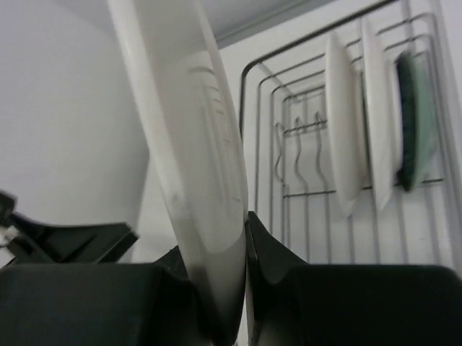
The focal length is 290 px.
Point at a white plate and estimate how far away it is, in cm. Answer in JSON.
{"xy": [376, 76], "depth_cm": 23.2}
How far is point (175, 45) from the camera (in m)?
0.072
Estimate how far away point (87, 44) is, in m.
0.759
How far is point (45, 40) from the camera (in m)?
0.685
